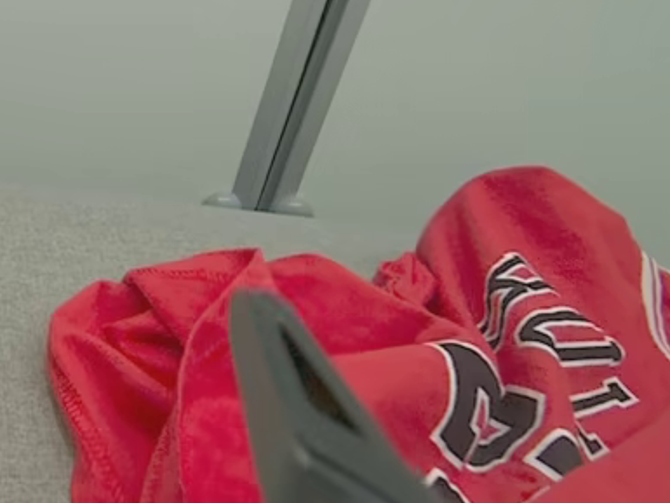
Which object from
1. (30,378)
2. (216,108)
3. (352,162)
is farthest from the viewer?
(352,162)

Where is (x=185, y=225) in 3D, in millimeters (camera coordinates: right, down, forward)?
(-72, -13, 417)

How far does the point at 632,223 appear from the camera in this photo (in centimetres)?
96.8

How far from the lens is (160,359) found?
11.16 inches

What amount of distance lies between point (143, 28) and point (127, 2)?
0.98 inches

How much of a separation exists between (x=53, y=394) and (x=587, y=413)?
0.199m

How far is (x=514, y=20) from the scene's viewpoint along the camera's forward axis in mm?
797

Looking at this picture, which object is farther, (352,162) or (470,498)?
(352,162)

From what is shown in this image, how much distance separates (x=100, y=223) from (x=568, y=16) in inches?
21.74

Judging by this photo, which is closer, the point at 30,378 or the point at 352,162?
the point at 30,378

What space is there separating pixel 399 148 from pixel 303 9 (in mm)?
172

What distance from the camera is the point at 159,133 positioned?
71.7 cm

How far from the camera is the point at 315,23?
727 mm

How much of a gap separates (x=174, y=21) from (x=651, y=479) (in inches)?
20.07

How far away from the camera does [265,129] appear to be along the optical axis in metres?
0.756

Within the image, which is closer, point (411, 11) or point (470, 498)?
point (470, 498)

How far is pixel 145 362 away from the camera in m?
0.282

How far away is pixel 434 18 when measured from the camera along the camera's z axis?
2.524 feet

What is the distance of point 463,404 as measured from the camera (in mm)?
285

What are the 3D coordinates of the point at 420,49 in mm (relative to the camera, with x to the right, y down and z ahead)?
(68, -173, 780)

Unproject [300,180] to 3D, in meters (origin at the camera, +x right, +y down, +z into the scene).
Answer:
(-0.033, -0.065, 0.801)

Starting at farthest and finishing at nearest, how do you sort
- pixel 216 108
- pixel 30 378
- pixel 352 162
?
pixel 352 162, pixel 216 108, pixel 30 378

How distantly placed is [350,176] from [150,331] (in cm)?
54.6
